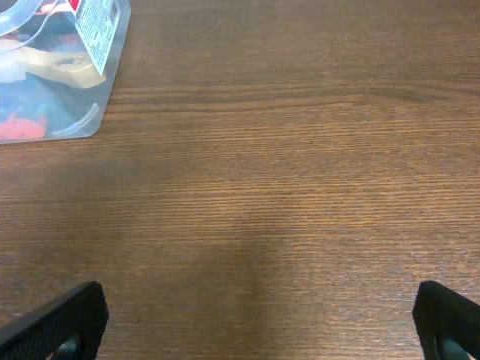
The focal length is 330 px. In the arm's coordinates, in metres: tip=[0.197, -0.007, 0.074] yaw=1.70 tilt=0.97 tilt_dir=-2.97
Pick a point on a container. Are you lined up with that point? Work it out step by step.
Container: at (31, 50)
Where the gripper would land if lowered straight down: (264, 331)
Gap right in the picture ~ -0.125 m
Gap up in the picture ~ 0.132 m
Picture right, in the arm's axes = (cos(yaw), sin(yaw)) = (cos(1.70), sin(1.70)) = (-0.129, 0.992)
Picture up, in the arm's axes = (-sin(yaw), cos(yaw)) = (-0.992, -0.129)
Move = gap right * picture right + gap up * picture up = -0.125 * (-0.129, 0.992) + 0.132 * (-0.992, -0.129) = (-0.115, -0.141) m
Target = tip + move = (0.197, -0.007) + (-0.115, -0.141) = (0.082, -0.148) m
Distance to move = sqrt((-0.115)**2 + (-0.141)**2) = 0.182 m
Lined up (within 0.02 m)? 0.182 >= 0.02, so no
